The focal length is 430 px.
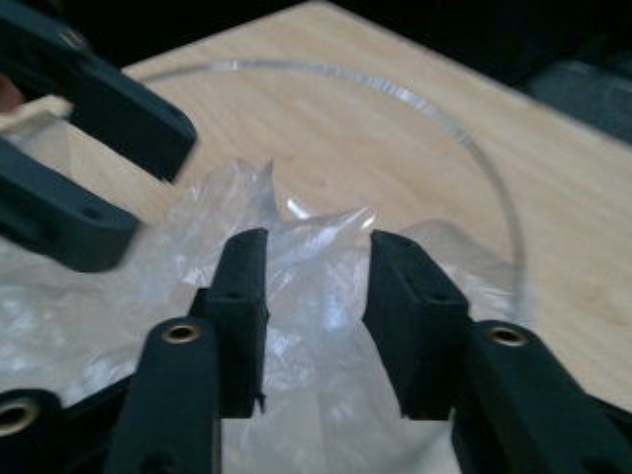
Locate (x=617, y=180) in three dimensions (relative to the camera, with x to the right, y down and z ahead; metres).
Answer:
(0.245, -0.046, 0.369)

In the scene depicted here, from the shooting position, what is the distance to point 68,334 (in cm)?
25.0

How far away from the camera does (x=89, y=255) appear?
10.0cm

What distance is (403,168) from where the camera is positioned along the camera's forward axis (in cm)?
37.3

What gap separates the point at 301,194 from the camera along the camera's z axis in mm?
350

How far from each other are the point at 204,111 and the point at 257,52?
0.129 m

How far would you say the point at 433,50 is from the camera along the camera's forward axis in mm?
1462

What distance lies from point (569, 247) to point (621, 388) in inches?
4.02

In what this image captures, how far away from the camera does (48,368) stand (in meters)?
0.238

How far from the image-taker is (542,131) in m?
0.411

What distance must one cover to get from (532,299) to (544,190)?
0.111 meters

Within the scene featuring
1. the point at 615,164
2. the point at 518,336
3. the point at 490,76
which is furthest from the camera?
the point at 490,76

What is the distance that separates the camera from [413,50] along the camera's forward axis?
0.510 m

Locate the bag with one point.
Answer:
[299,245]

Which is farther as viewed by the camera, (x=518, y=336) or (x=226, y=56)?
(x=226, y=56)

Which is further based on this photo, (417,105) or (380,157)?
(417,105)

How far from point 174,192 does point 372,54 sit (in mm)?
294

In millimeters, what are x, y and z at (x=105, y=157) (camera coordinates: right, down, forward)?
(-193, -73, 378)
